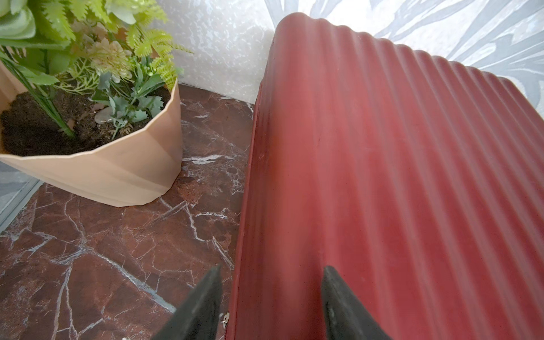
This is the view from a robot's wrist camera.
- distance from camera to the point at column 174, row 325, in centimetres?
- Roughly 6.2 centimetres.
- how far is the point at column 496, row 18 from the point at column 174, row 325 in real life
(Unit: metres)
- Estimated: 0.556 metres.
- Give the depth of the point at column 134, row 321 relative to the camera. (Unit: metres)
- Estimated at 0.260 metres.
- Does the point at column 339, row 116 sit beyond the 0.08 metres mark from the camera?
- Yep
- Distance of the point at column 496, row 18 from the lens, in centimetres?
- The point at column 496, row 18 sits about 31.6 centimetres away.
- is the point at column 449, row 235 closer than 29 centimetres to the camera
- Yep
